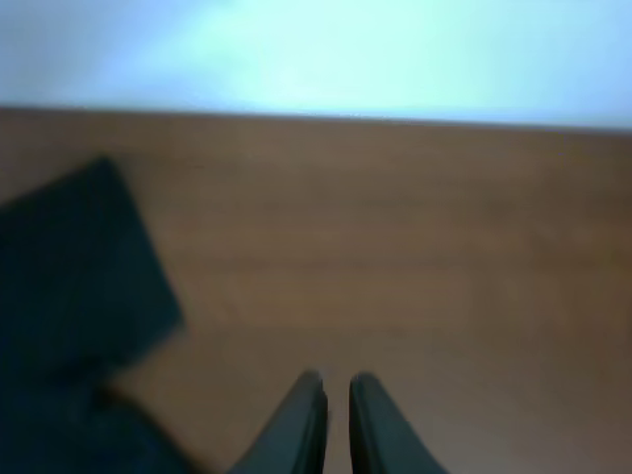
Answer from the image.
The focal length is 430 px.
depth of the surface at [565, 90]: 29.1 centimetres.
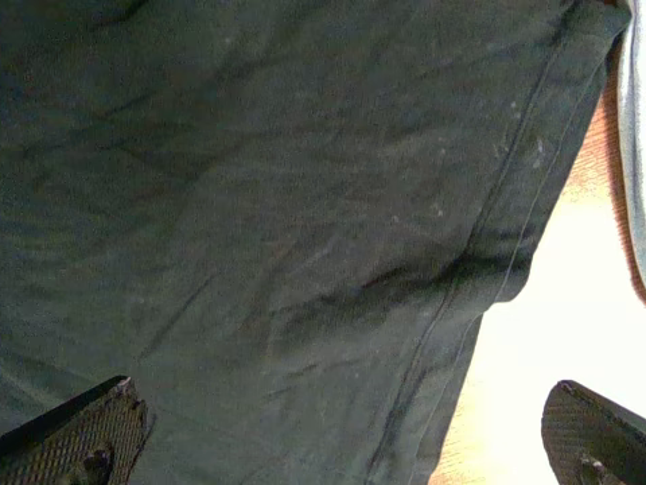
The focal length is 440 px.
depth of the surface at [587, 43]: 21.1 centimetres.
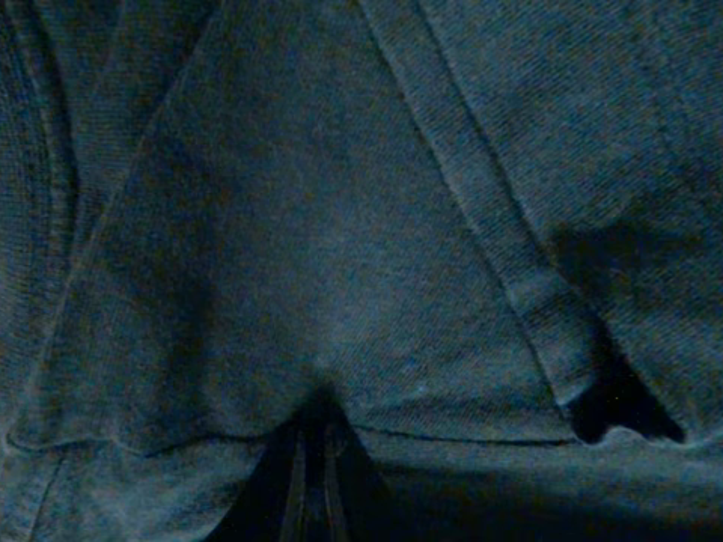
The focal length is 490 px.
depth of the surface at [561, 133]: 8.6 centimetres.
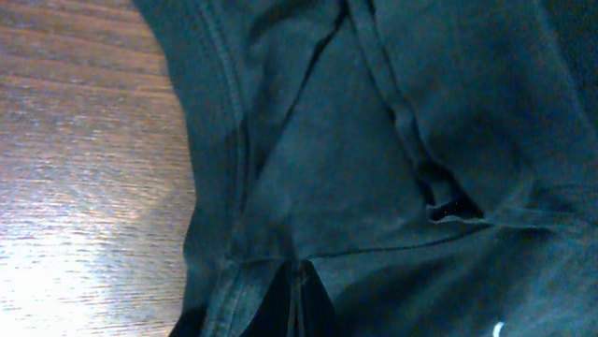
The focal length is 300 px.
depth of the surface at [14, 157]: 9.8 centimetres.
